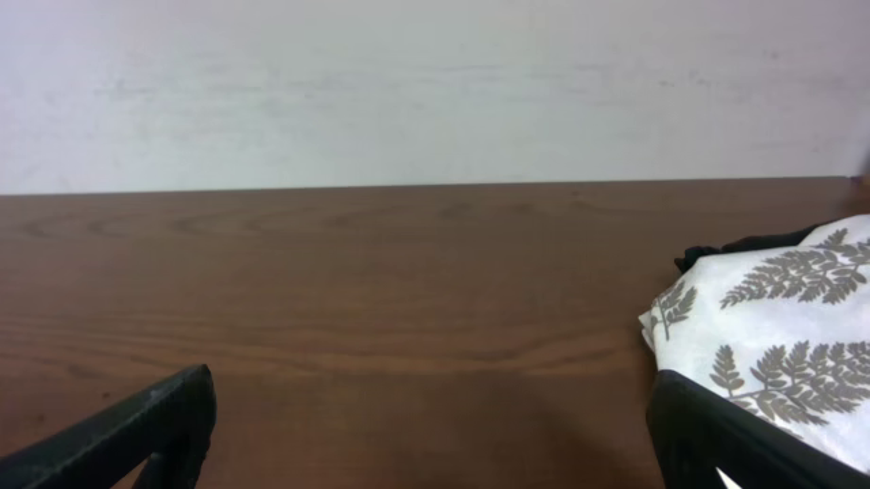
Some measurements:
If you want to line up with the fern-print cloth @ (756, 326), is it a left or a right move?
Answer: Right
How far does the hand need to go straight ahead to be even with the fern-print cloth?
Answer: 138 mm
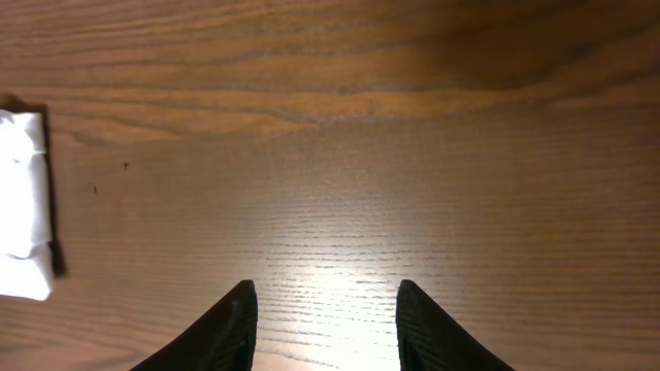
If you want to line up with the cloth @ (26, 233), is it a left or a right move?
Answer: Left
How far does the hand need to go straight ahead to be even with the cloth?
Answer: 161 mm
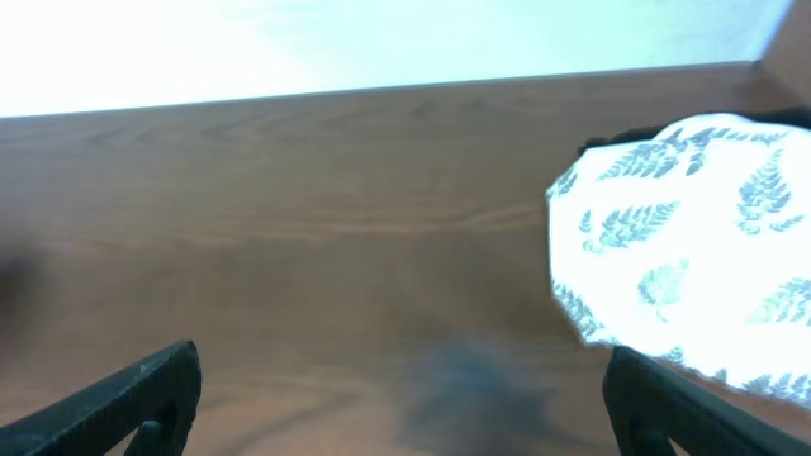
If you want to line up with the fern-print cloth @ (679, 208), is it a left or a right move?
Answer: Right
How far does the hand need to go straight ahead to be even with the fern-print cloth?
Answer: 249 mm
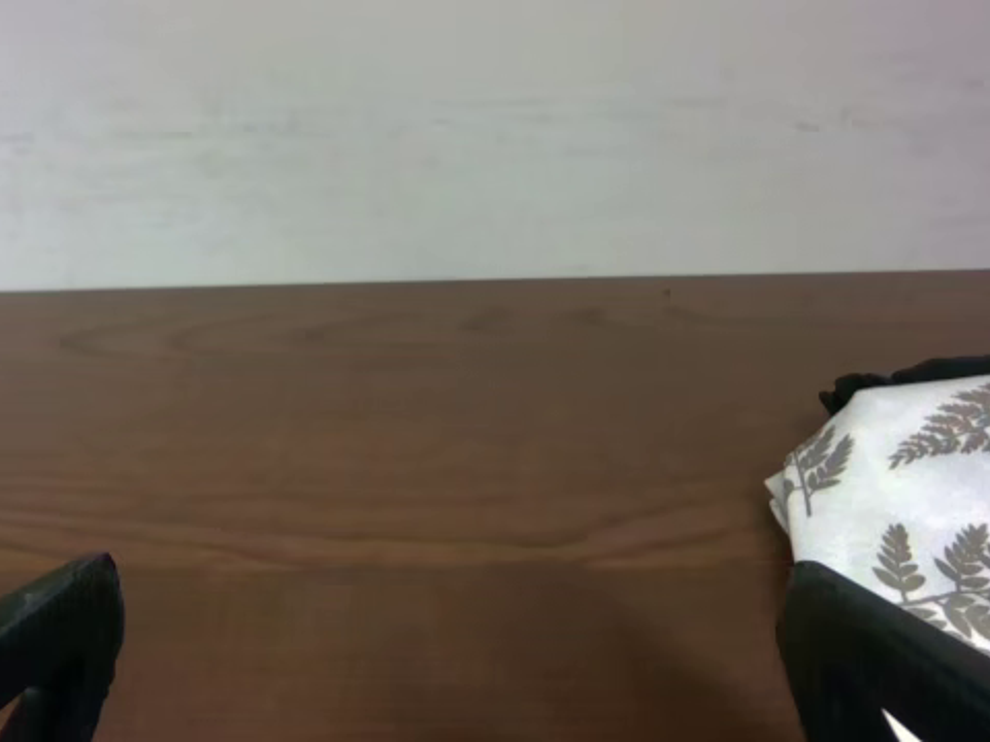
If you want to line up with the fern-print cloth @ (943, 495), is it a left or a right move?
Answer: Right
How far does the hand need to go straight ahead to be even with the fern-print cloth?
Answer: 138 mm
